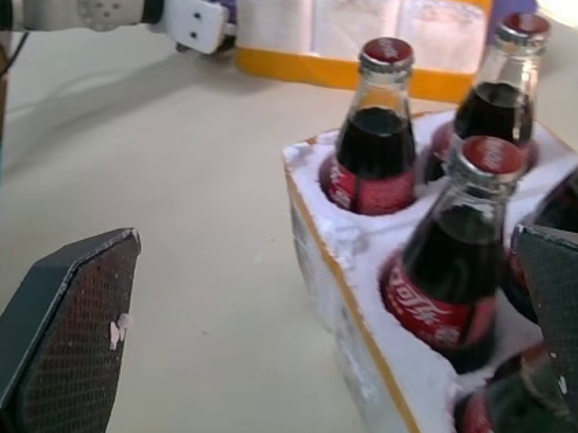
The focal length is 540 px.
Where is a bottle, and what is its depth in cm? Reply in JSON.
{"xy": [440, 284], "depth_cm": 24.4}
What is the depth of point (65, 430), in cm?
6.7
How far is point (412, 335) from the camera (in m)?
0.258
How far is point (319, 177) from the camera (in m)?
0.333
